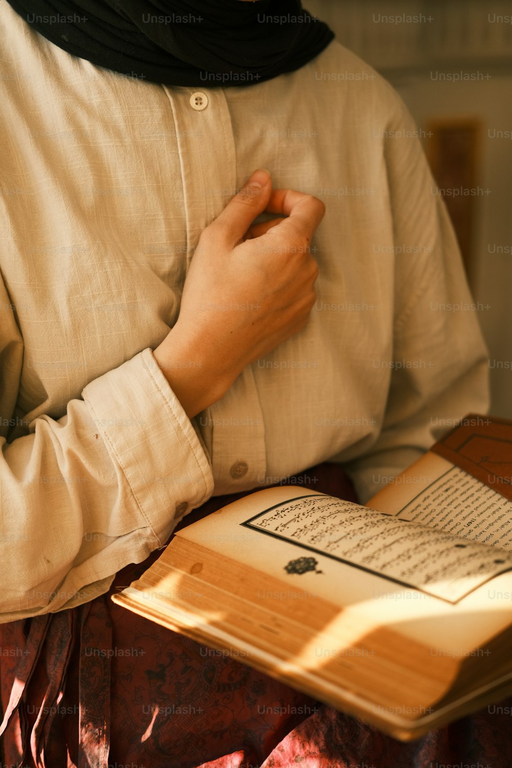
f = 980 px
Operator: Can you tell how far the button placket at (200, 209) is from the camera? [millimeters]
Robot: The camera is 854 mm from the button placket at (200, 209).
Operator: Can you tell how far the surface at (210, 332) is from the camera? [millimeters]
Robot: The camera is 807 mm from the surface at (210, 332).
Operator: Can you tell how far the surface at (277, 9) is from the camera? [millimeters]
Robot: The camera is 902 mm from the surface at (277, 9).
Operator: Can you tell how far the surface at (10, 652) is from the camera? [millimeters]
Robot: The camera is 845 mm from the surface at (10, 652).
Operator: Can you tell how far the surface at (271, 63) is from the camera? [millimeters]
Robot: The camera is 879 mm from the surface at (271, 63).
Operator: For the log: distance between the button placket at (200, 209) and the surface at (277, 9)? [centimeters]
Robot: 20.9 cm
